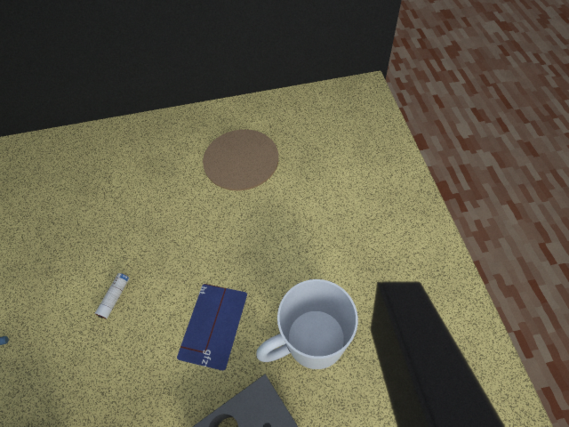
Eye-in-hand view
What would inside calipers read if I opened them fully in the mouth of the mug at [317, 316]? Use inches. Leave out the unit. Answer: 2.7
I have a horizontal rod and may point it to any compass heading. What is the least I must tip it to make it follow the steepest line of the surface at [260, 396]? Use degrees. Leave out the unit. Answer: 0
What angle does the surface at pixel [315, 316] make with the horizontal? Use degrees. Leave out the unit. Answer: 2
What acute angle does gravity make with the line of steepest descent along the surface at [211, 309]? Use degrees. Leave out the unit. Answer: 90
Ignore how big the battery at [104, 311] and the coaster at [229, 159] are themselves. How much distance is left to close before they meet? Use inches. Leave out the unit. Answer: 6.3
